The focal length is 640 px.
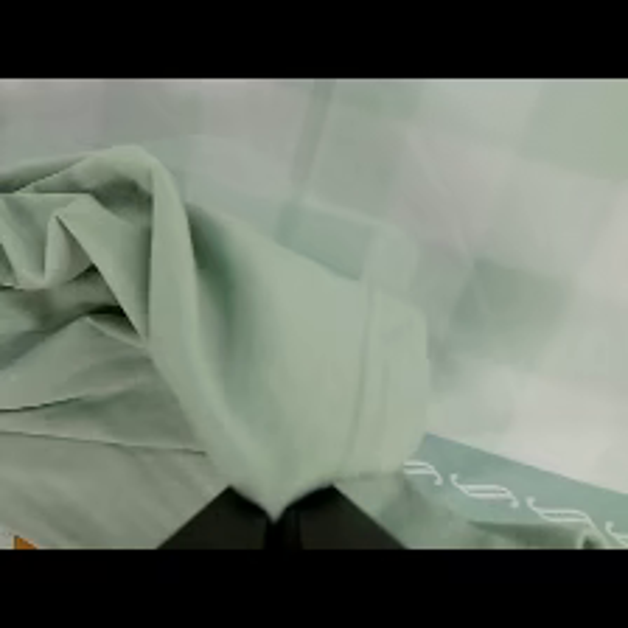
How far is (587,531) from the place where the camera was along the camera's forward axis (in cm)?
28.9

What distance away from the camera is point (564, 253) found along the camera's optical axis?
25.0 centimetres

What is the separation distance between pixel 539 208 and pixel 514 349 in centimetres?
5.8

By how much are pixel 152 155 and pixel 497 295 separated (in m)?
0.15

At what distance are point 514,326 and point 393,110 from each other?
99 mm

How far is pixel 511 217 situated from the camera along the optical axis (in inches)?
9.72

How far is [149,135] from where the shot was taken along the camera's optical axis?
0.26 metres

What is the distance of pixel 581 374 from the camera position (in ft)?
0.87

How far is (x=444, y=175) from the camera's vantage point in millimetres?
243

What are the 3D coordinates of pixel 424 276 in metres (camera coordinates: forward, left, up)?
(0.259, -0.061, 0.029)

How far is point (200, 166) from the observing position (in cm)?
25.6

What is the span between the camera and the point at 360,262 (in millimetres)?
260

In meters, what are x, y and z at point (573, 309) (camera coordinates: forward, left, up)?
(0.257, -0.120, 0.016)

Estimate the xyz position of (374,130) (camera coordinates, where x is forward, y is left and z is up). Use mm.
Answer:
(240, -38, 82)

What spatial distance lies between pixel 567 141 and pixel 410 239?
6.5cm

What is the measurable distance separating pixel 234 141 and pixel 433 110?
75 mm

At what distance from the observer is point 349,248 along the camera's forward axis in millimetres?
258

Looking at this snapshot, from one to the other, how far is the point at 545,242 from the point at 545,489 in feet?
0.37
